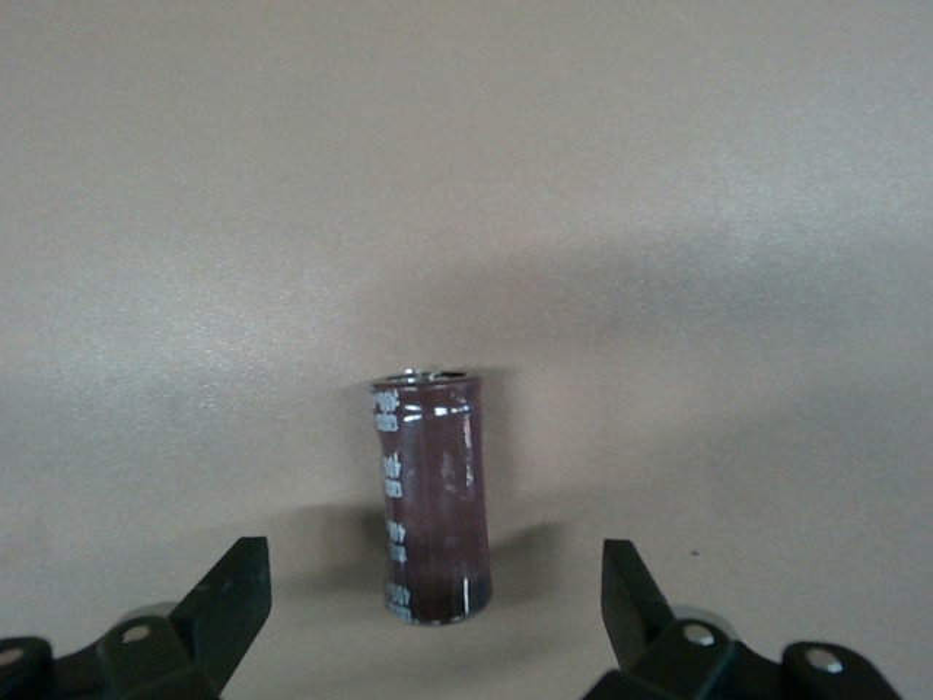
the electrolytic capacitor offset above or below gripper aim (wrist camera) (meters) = 0.029 up
